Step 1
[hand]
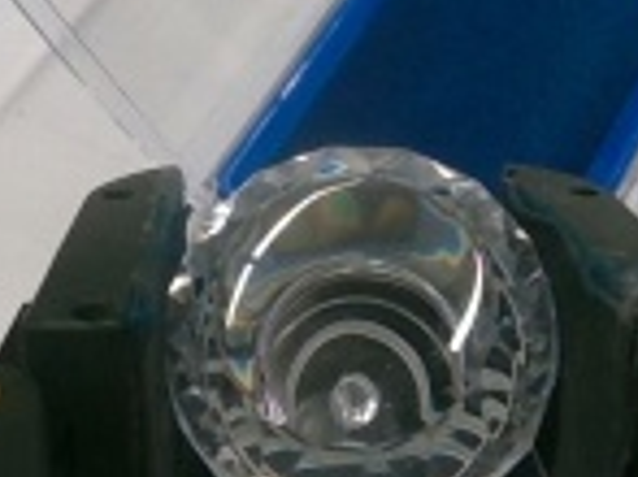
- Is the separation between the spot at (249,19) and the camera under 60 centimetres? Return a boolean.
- true
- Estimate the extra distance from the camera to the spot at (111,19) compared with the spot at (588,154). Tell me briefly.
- By about 5.7 centimetres.
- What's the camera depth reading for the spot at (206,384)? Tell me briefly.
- Close to 9.0 centimetres.
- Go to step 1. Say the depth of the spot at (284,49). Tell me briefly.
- 26.0 centimetres or so.
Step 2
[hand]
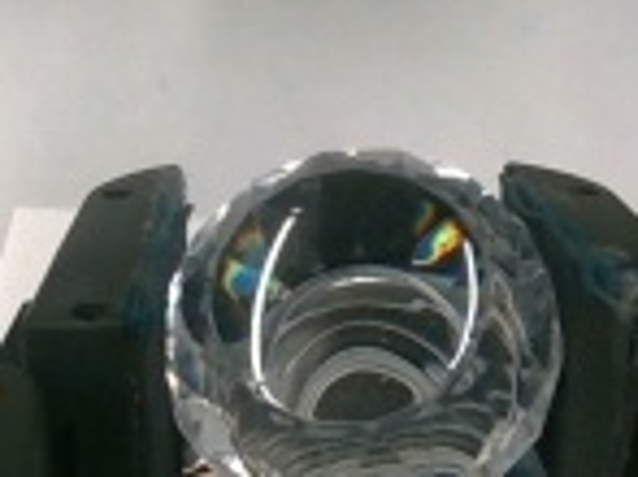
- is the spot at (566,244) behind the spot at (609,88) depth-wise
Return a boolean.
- false
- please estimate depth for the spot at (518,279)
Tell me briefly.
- The spot at (518,279) sits about 9.2 centimetres away.
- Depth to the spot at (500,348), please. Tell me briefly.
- 9.1 centimetres, roughly.
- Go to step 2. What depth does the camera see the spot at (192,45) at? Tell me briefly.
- 20.7 centimetres.
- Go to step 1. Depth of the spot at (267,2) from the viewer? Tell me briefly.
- 27.0 centimetres or so.
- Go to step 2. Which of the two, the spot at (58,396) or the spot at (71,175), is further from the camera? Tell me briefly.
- Probably the spot at (71,175).
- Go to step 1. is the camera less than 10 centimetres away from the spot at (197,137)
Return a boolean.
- false
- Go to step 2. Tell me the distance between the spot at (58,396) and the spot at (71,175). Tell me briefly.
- I get 12.1 centimetres.
